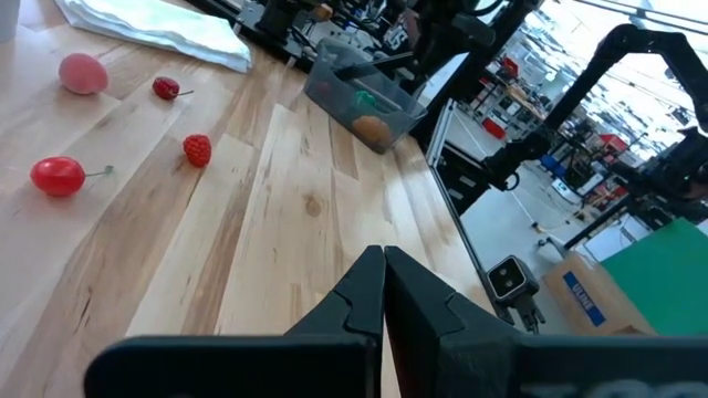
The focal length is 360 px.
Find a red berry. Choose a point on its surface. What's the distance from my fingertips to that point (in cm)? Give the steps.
Where the fingertips would meet: at (389, 264), depth ~ 11.0 cm
Red berry: at (197, 144), depth ~ 31.0 cm
Forward = object depth - fingertip depth = 31.0 - 11.0 = 20.0 cm
Right of the fingertips ~ -14.8 cm
Down from the fingertips ~ -6.9 cm
Distance = sqrt(forward**2 + right**2 + down**2) = sqrt(20.0**2 + (-14.8)**2 + (-6.9)**2) = 25.8 cm
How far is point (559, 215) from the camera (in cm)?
477.3
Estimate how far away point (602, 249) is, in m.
3.17
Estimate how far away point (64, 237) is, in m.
0.21
